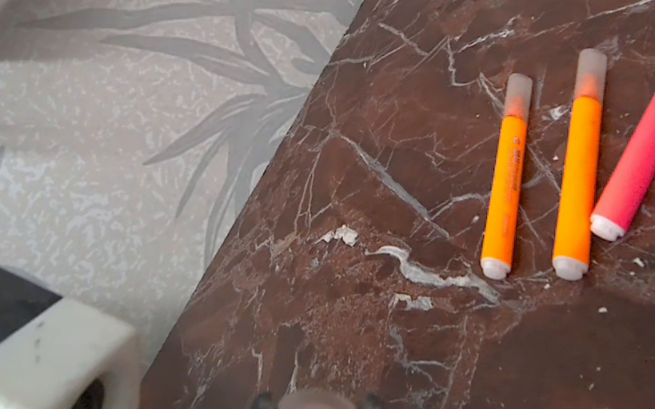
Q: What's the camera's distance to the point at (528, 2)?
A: ~16.2 inches
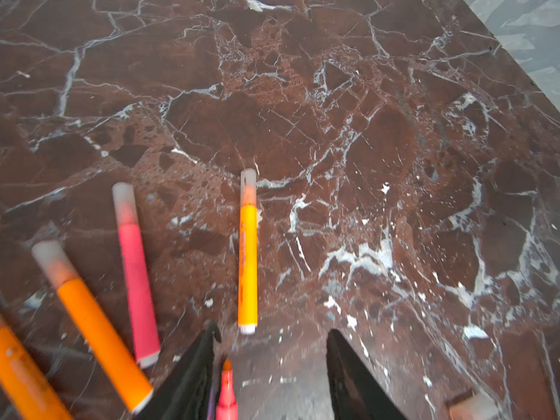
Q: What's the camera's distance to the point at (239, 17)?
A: ~12.2 inches
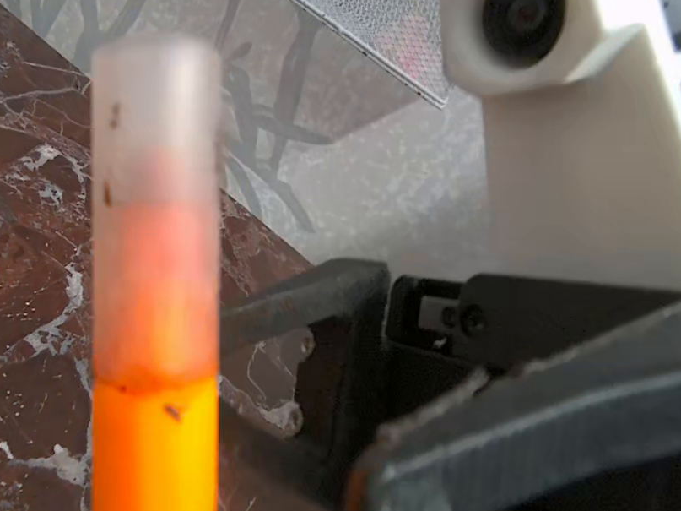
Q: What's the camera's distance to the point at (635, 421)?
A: ~3.4 inches
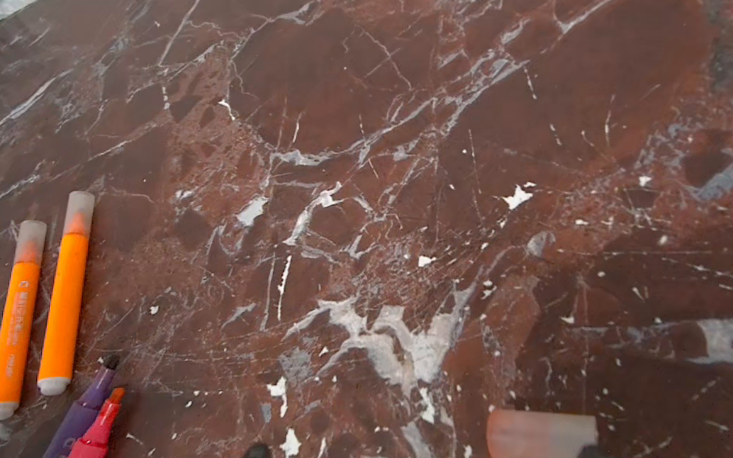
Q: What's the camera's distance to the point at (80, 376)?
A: ~12.2 inches
